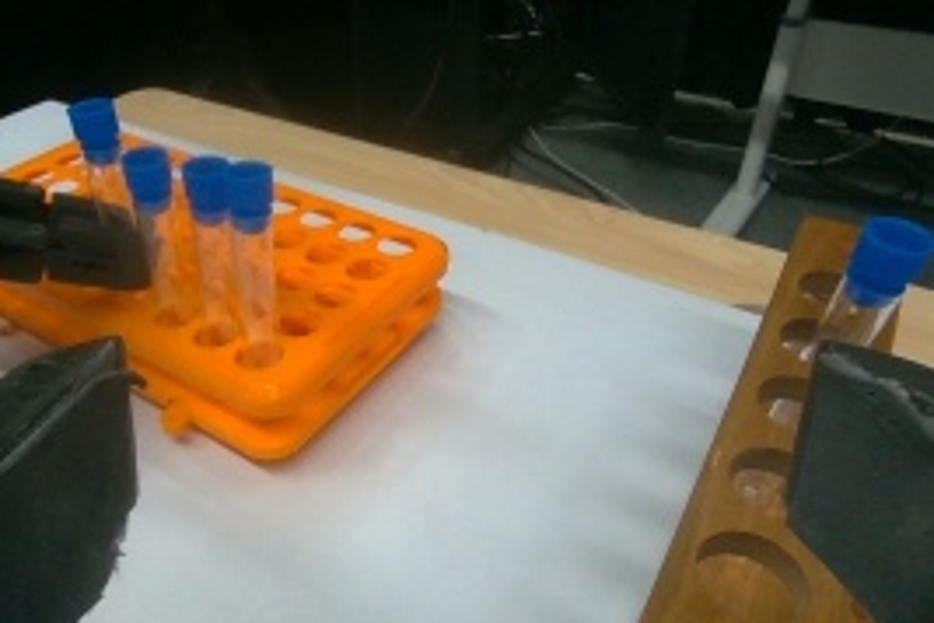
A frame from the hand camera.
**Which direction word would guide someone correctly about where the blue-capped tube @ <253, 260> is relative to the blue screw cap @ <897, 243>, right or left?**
left

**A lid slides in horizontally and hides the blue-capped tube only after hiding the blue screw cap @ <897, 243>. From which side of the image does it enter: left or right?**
right

